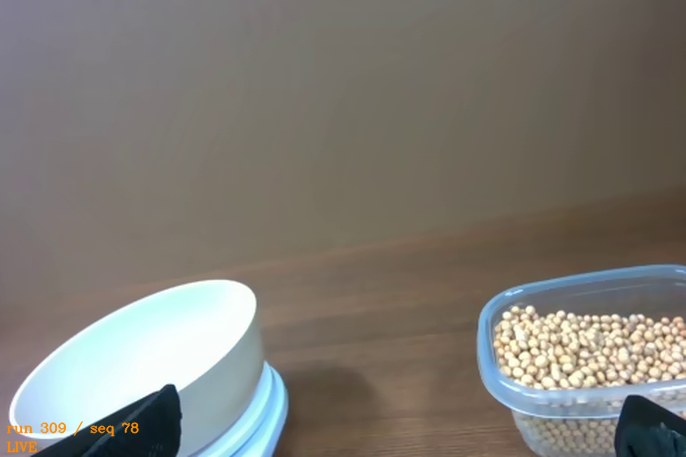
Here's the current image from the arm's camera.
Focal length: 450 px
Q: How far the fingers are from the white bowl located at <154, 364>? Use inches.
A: 14
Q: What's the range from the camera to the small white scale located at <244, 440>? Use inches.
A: 12
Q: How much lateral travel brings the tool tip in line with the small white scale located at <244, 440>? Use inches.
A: left 4
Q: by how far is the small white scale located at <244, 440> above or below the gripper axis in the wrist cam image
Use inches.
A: down 7
